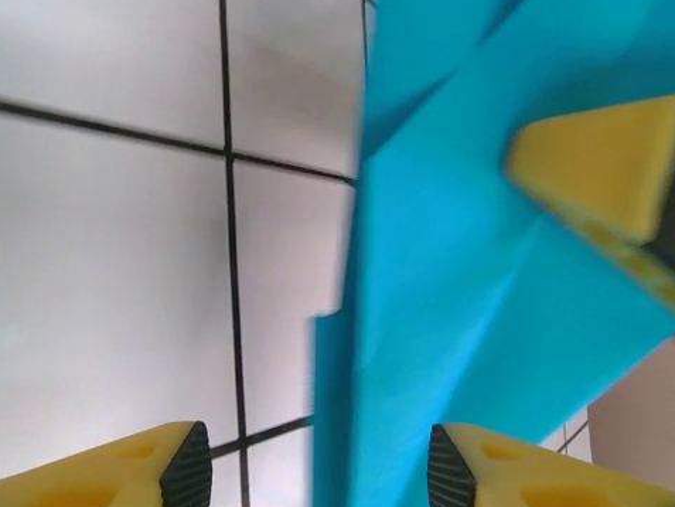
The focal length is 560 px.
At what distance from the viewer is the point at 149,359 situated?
164 millimetres

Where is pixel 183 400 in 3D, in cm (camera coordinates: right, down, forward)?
(-4.8, 4.5, 17.2)

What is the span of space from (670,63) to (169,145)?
144 millimetres

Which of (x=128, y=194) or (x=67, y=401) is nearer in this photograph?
(x=67, y=401)

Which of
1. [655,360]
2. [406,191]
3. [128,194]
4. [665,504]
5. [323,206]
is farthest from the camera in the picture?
[655,360]

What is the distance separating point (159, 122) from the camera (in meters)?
0.17

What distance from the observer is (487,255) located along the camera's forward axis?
14.7 cm

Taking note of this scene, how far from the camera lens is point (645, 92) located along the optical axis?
14.9cm

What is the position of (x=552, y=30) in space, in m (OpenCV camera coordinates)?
(0.055, -0.058, 0.145)

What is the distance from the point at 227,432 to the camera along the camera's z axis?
0.19m

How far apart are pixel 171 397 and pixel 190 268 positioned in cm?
4.0

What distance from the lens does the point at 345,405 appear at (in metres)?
0.14

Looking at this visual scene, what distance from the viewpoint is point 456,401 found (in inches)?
5.79

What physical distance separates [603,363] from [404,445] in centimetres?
5.6

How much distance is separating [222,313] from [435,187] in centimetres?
8.7

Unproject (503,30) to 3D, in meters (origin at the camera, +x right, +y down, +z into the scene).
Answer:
(0.042, -0.057, 0.143)

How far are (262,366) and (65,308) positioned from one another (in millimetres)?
78

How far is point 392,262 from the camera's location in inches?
5.50

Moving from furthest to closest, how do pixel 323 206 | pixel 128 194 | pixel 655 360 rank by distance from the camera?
1. pixel 655 360
2. pixel 323 206
3. pixel 128 194

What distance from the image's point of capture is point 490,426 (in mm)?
147

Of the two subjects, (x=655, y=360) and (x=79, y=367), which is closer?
(x=79, y=367)

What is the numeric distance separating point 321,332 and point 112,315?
0.06m

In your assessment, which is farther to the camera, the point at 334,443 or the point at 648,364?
the point at 648,364
